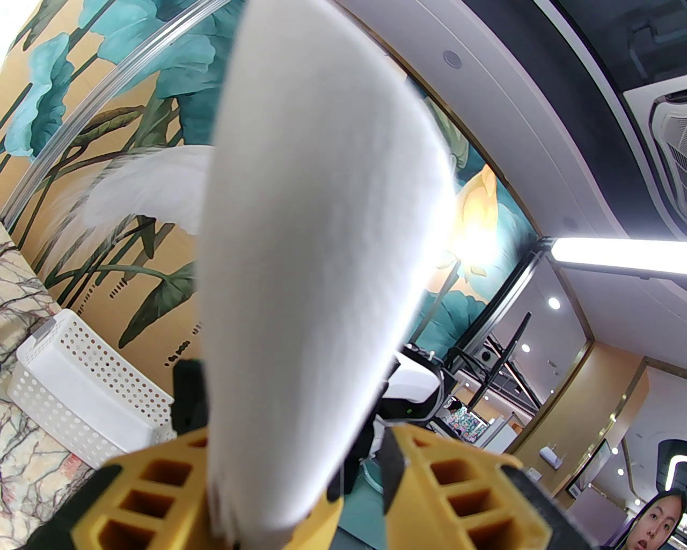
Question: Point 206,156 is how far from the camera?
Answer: 69.8 cm

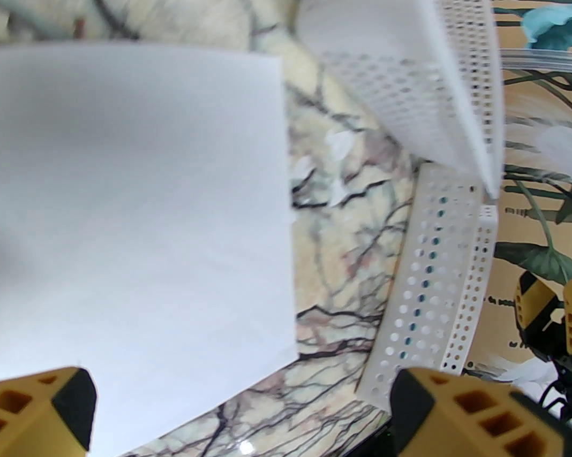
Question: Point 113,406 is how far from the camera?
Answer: 14.2 cm

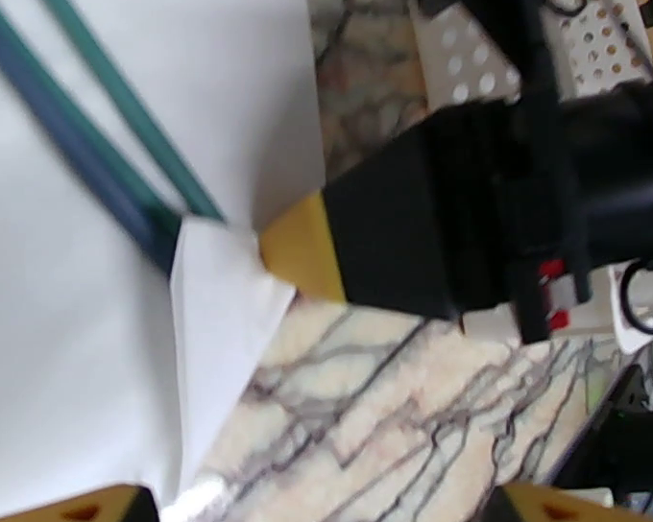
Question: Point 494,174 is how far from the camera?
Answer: 17.8 cm

